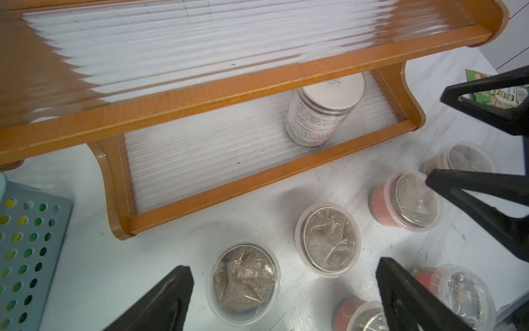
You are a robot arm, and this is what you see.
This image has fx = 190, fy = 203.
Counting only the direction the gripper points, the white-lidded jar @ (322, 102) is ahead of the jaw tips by 0.153 m.
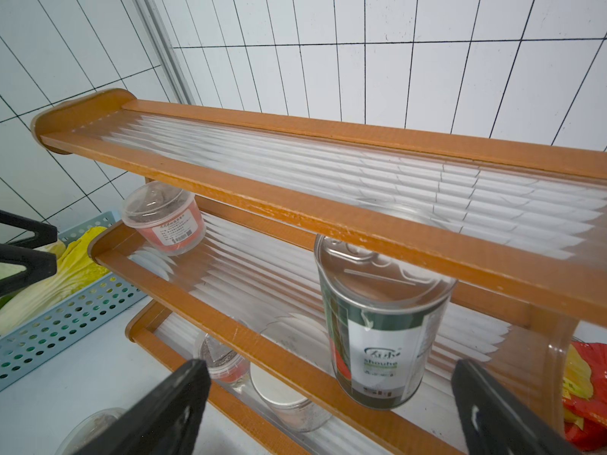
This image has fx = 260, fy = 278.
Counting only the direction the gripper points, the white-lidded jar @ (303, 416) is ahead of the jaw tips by 0.092 m.
